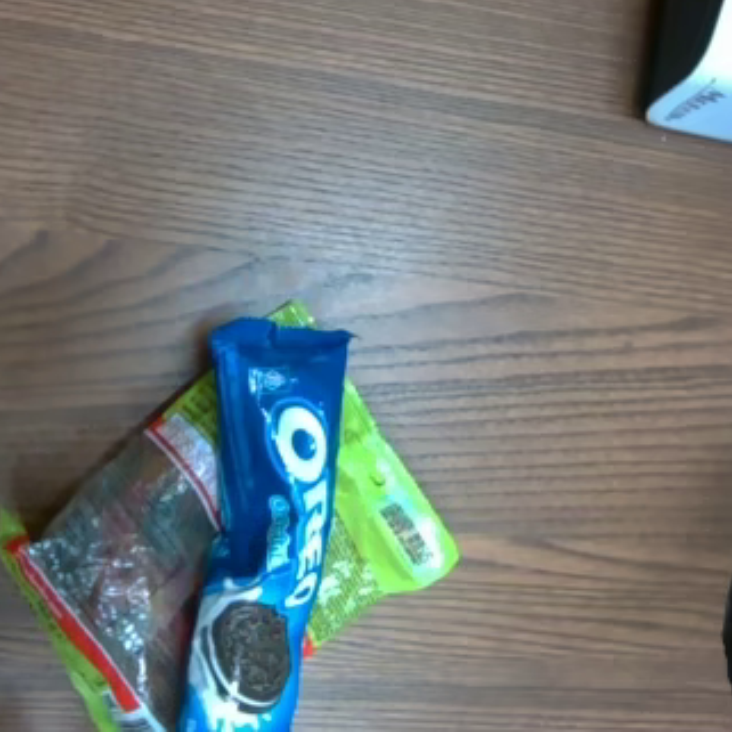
Q1. In this wrist-cam shot, is the green packet at 110,571 right of the fingers? (yes/no)
A1. No.

Q2. Work out how far left or right the blue wrapper at 279,363 is from the claw. In millimetres, please.
A2. Left 18 mm.

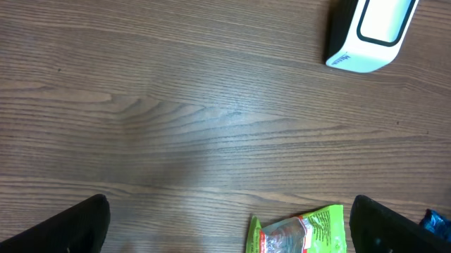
Q3. In this wrist-cam shot, is the packet at 309,232 right of the fingers? (yes/no)
A3. Yes.

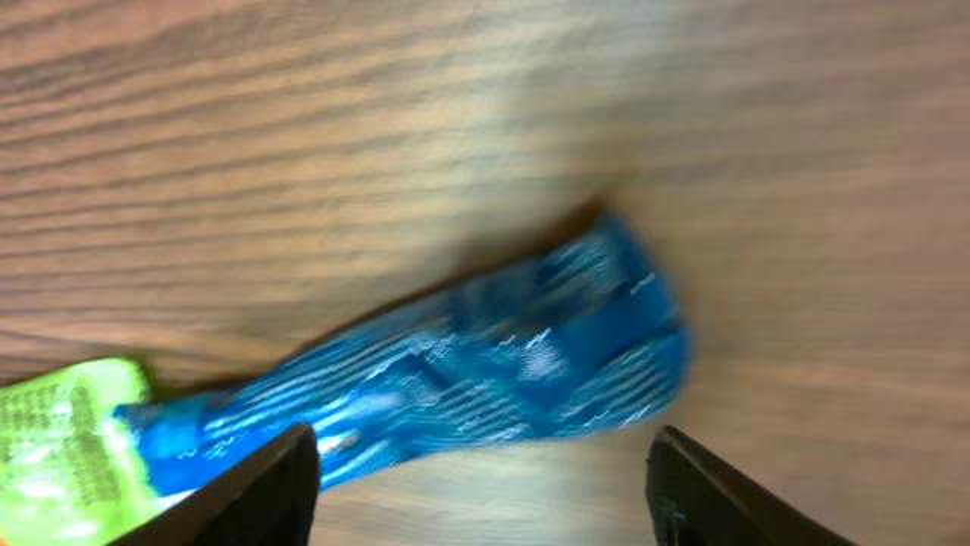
Q4. In this wrist-cam shot, is the green snack packet at 76,492 right of the fingers? (yes/no)
A4. No.

